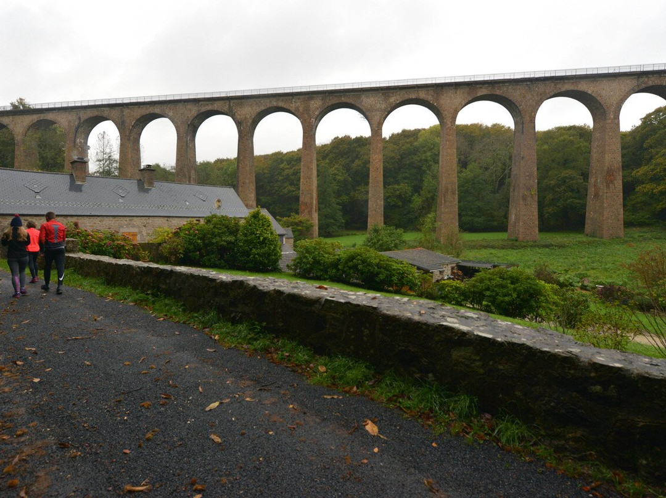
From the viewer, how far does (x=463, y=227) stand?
141 feet

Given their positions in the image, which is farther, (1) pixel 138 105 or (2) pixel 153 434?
(1) pixel 138 105

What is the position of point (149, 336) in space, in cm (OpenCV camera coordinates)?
(-221, 106, 406)

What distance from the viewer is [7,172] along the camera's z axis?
1892cm

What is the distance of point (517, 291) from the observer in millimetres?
13969

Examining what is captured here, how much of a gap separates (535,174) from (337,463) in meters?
32.7

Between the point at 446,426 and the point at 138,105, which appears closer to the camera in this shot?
the point at 446,426

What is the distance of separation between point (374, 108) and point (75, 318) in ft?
101

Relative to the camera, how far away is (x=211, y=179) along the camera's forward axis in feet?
179

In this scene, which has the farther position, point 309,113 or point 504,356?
point 309,113

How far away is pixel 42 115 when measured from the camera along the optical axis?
35.9 meters

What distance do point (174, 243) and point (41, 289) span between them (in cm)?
1289

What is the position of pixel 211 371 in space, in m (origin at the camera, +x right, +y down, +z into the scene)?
(-1.15, 1.16, 3.17)

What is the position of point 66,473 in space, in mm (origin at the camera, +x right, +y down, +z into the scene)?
(-1445, 1221, 1830)

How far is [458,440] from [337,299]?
1.58 m

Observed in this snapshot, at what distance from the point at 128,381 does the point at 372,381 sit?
2.10m

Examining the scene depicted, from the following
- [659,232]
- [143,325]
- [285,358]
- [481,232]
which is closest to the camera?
[285,358]

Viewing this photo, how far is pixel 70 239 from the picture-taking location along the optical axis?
1019cm

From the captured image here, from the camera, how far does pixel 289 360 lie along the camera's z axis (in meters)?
3.45

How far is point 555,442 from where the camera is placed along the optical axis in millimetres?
2123

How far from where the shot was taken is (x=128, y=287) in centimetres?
632

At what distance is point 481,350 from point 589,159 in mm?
47214

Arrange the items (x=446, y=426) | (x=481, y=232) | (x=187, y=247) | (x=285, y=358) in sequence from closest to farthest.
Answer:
1. (x=446, y=426)
2. (x=285, y=358)
3. (x=187, y=247)
4. (x=481, y=232)
